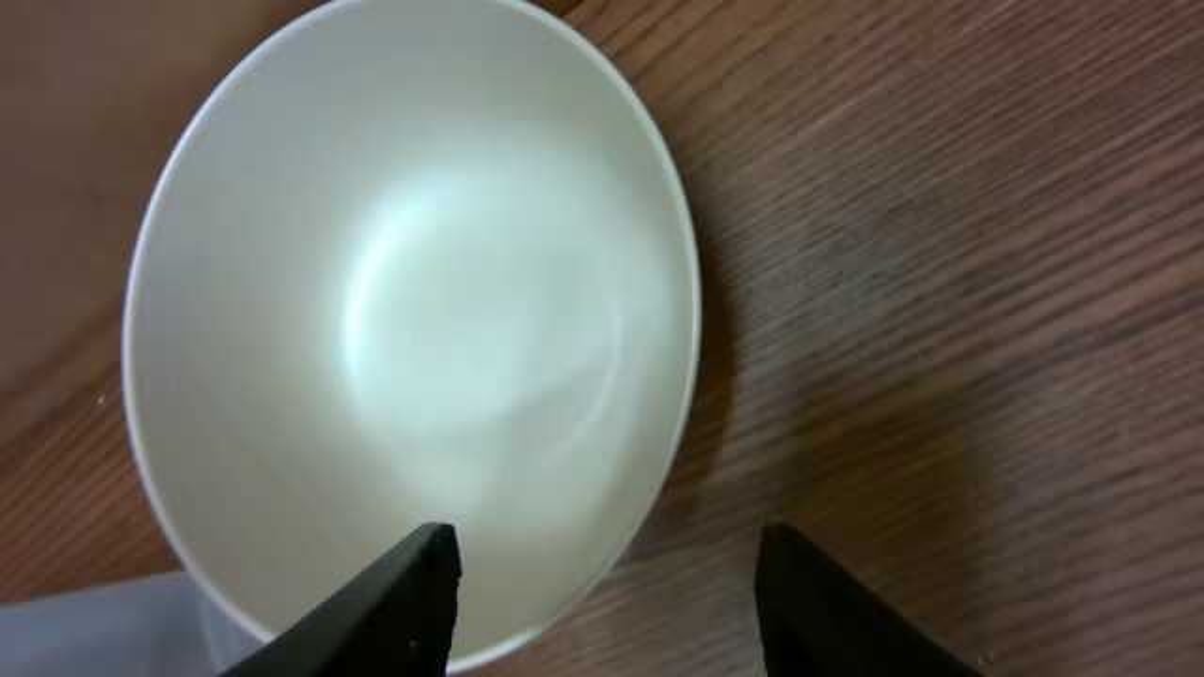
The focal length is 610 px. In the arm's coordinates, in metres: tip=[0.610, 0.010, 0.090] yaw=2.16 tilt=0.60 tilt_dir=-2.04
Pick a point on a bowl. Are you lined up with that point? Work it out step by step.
Bowl: at (411, 337)
Where the gripper would land if lowered straight down: (695, 478)
Error right in the image ~ -0.101 m
Error up in the image ~ 0.045 m
Image right, in the arm's axes = (cos(yaw), sin(yaw)) = (cos(2.16), sin(2.16)) = (-0.556, 0.831)
Image up, in the arm's axes = (-sin(yaw), cos(yaw)) = (-0.831, -0.556)
Move = error right * image right + error up * image up = -0.101 * (-0.556, 0.831) + 0.045 * (-0.831, -0.556) = (0.019, -0.109) m
New position = tip + move = (0.610, 0.010) + (0.019, -0.109) = (0.629, -0.099) m
Distance to move = sqrt(0.019**2 + (-0.109)**2) = 0.111 m
Lined up (within 0.02 m)? 0.111 >= 0.02, so no
